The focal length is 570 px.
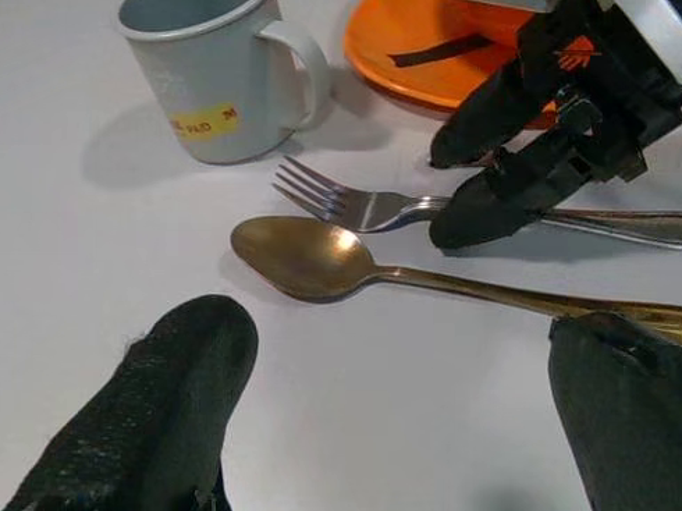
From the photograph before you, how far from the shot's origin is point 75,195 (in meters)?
0.327

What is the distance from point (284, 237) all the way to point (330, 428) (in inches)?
3.76

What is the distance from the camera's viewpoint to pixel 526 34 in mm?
207

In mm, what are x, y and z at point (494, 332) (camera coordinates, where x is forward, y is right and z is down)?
(217, 59, 30)

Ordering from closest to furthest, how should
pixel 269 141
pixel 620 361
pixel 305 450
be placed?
pixel 620 361
pixel 305 450
pixel 269 141

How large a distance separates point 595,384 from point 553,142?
0.137 m

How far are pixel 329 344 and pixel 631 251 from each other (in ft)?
0.422

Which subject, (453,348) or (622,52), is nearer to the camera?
(622,52)

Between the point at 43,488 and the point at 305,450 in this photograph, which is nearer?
the point at 43,488

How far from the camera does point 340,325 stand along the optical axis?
0.235 m

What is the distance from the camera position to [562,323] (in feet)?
0.321

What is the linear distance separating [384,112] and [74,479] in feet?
0.952

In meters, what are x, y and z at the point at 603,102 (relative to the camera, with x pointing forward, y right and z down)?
(0.188, 0.086, -0.050)

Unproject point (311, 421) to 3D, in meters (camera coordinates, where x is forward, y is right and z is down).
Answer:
(0.210, -0.011, 0.062)

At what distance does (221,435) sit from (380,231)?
18.7 centimetres

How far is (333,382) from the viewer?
0.219 m

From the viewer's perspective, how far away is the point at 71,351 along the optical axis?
10.05 inches

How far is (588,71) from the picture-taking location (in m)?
0.186

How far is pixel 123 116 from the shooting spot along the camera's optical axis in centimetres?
37.0

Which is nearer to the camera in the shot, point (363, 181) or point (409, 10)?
point (363, 181)

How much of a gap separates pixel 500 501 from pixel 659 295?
0.102 m

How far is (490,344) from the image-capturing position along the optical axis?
214 millimetres

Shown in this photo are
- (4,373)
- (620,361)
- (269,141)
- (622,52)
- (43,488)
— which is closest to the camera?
(43,488)
